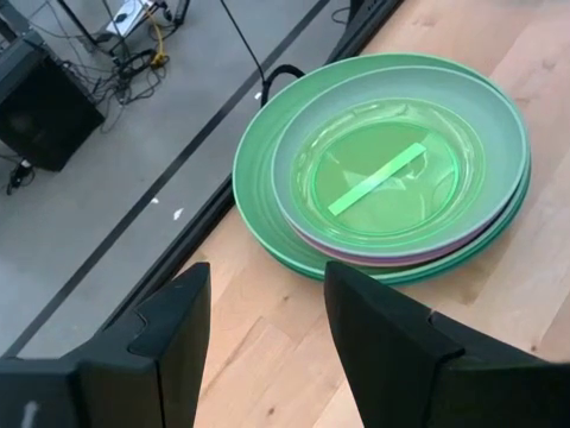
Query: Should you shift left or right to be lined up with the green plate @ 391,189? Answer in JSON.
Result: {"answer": "right"}
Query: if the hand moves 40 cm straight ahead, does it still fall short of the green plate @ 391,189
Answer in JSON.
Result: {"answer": false}
